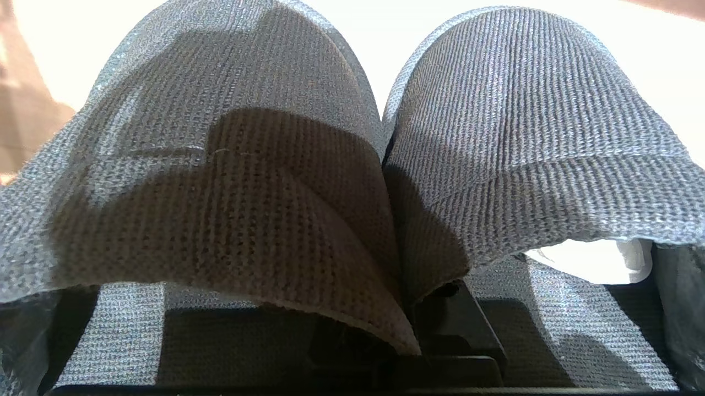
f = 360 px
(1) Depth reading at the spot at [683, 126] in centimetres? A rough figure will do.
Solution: 46 cm
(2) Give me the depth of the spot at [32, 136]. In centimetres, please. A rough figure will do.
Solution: 45 cm
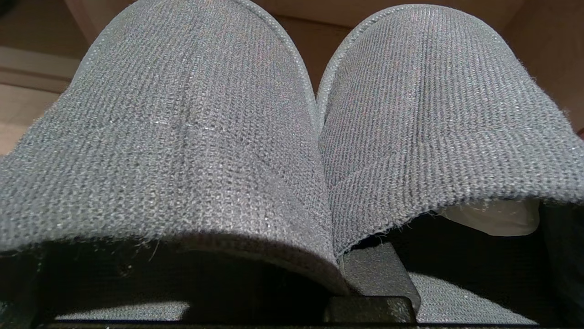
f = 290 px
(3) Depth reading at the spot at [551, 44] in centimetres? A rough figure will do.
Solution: 84 cm
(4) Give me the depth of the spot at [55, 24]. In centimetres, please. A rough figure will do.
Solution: 86 cm
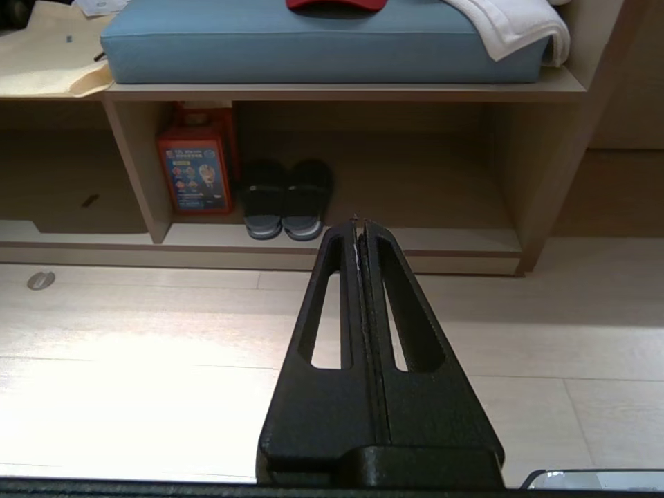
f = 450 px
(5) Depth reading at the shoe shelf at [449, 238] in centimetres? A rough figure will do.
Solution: 99 cm
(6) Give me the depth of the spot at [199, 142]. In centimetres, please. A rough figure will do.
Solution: 92 cm
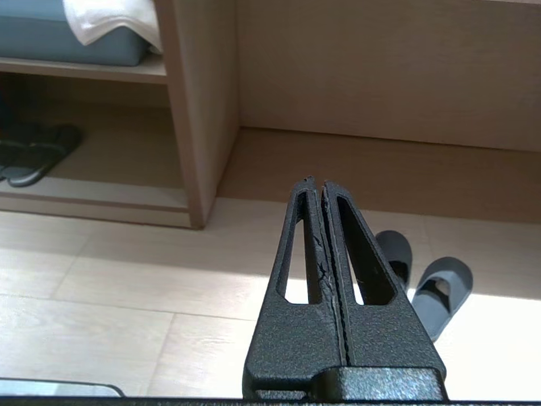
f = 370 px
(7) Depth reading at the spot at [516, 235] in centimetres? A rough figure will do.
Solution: 99 cm
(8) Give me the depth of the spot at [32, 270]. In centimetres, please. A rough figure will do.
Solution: 90 cm
